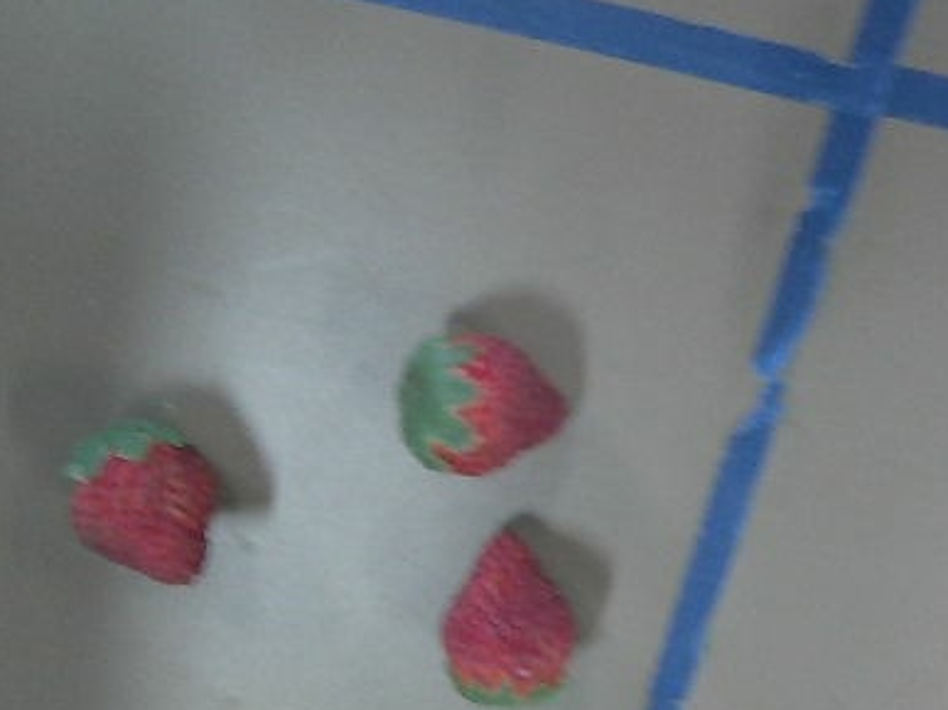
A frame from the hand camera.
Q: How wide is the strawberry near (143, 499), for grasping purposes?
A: ~3.3 centimetres
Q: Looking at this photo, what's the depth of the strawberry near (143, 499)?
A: ~24.6 centimetres
